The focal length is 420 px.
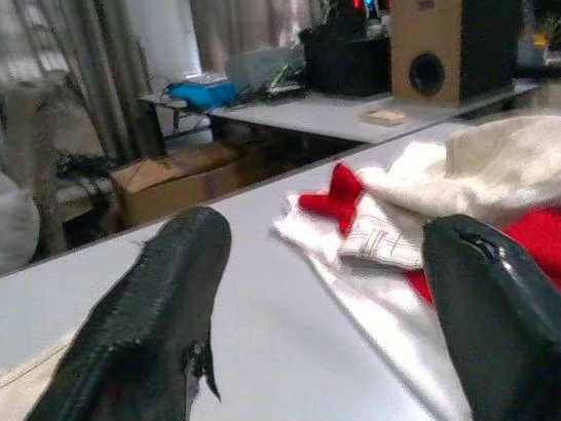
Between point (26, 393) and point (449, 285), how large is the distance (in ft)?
1.180

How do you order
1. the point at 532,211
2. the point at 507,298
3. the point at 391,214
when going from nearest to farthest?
the point at 507,298
the point at 532,211
the point at 391,214

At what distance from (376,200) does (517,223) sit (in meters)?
0.206

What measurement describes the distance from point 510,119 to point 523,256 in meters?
0.528

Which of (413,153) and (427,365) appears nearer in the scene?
(427,365)

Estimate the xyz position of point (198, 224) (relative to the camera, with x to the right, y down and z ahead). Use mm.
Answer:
(-18, 3, 90)

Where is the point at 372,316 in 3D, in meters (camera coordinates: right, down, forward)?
(0.079, 0.092, 0.360)

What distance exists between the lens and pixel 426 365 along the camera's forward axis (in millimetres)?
309

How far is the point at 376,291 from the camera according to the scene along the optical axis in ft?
1.265

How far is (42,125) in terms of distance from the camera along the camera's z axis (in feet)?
3.608

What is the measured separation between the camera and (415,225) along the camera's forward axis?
43.7cm

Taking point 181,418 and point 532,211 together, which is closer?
point 181,418

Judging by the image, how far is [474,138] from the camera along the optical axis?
55.5 cm

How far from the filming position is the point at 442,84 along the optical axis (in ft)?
3.506

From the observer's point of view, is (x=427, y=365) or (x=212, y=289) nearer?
(x=212, y=289)

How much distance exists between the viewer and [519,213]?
31.1 centimetres

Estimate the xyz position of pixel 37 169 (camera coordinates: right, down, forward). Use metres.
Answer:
(-0.641, -0.107, 1.101)

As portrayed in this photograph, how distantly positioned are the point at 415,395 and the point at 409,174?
0.288 m

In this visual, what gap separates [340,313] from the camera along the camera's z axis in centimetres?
37.2

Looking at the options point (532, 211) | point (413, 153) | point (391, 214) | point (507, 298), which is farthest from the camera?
point (413, 153)

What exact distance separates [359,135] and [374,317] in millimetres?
675

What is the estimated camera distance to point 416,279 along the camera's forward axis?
38.4cm

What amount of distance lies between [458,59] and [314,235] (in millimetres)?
767
